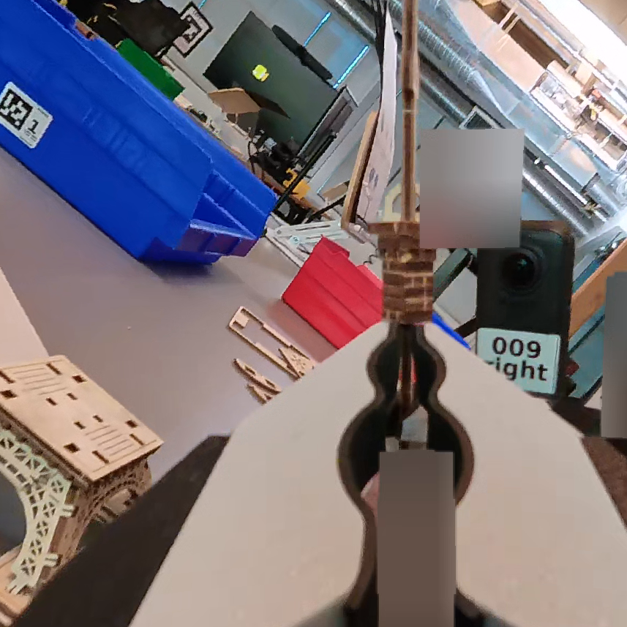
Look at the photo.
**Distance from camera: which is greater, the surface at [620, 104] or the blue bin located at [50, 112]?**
surface at [620, 104]

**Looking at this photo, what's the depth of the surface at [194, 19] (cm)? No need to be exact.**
458

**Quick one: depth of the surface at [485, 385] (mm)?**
105

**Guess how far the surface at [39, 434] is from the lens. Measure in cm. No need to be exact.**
18

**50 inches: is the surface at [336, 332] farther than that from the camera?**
no

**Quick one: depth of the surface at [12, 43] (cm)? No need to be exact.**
51

